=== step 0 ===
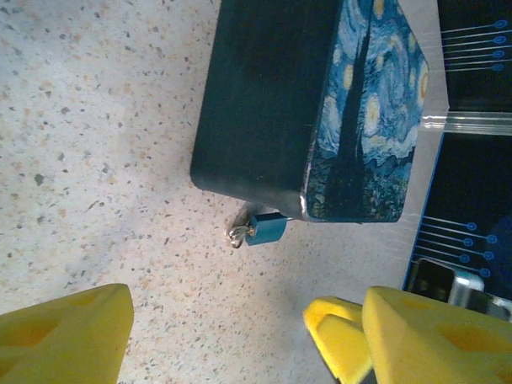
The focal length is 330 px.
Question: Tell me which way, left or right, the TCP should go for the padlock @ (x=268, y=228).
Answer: right

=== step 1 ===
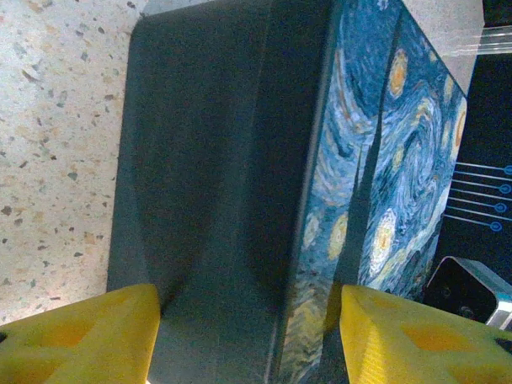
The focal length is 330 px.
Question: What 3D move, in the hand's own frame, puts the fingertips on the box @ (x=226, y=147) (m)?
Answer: 0.005 to the left, 0.046 up, 0.002 forward

